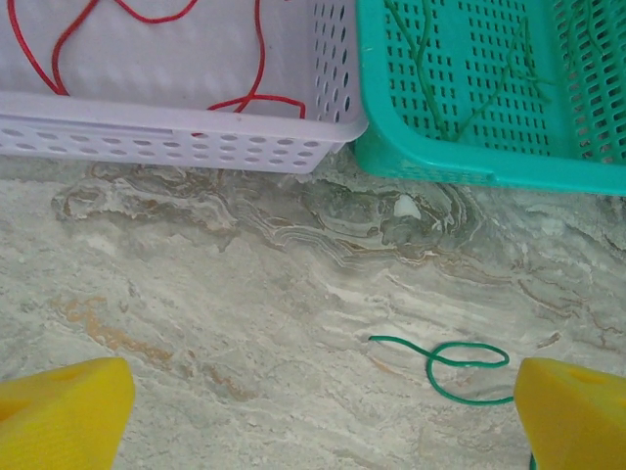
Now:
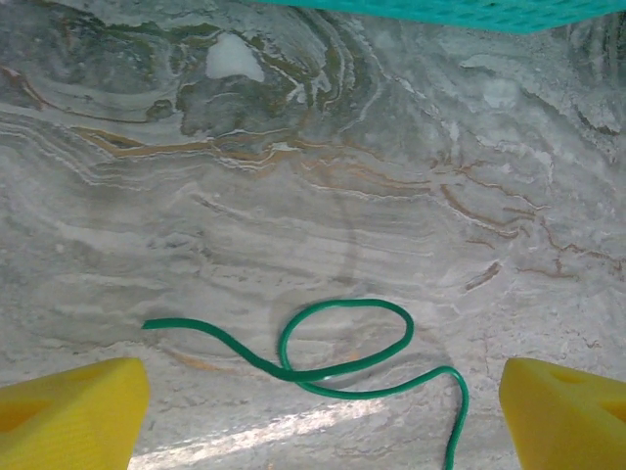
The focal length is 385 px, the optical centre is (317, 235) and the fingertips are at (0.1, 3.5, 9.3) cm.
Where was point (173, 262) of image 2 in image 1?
[376, 310]
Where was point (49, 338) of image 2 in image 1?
[318, 342]
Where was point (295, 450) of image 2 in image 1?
[435, 434]
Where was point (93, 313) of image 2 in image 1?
[338, 332]
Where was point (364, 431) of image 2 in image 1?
[475, 431]
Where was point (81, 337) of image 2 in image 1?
[332, 343]
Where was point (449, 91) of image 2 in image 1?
[520, 225]
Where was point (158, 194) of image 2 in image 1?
[370, 273]
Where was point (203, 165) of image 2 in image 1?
[391, 260]
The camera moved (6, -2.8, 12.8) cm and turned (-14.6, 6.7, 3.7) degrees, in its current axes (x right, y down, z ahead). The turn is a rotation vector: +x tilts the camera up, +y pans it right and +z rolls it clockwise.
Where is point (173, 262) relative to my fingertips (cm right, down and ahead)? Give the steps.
In image 1: (376, 310)
Lens distortion: small
Without the rotation = (376, 310) rotated by (14.6, -6.7, -3.7) degrees = (331, 208)
Parallax in x = 331 - 173 = 158 px
Pixels from centre = 331 - 317 = 14 px
Depth = (focal length * move right - pixels from centre * move ahead) / parallax = (385 * 6 - 14 * 12.8) / 158 = (2310 - 179.2) / 158 = 2130.8 / 158 = 13.5 cm
Right of the camera = (x - centre x) * depth / focal length = (173 - 317) * 13.5 / 385 = -5.0 cm
Down from the camera = (y - centre y) * depth / focal length = (262 - 235) * 13.5 / 385 = 0.9 cm
Offset = (right, down, depth) - fingertips = (-5.0, 0.9, 13.5) - (0.1, 3.5, 9.3) = (-5.1, -2.6, 4.2) cm
Would the fingertips close on that exact spot? no
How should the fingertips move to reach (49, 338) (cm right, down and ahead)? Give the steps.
In image 1: (318, 342)
Lens distortion: small
Without the rotation = (318, 342) rotated by (14.6, -6.7, -3.7) degrees = (277, 243)
Parallax in x = 277 - 49 = 228 px
Pixels from centre = 277 - 317 = -40 px
Depth = (focal length * move right - pixels from centre * move ahead) / parallax = (385 * 6 - (-40) * 12.8) / 228 = (2310 - (-512)) / 228 = 2822 / 228 = 12.4 cm
Right of the camera ≈ -8.8 cm
Down from the camera ≈ 3.4 cm
Offset = (right, down, depth) - fingertips = (-8.8, 3.4, 12.4) - (0.1, 3.5, 9.3) = (-8.9, -0.1, 3.1) cm
Would the fingertips close on that exact spot? no
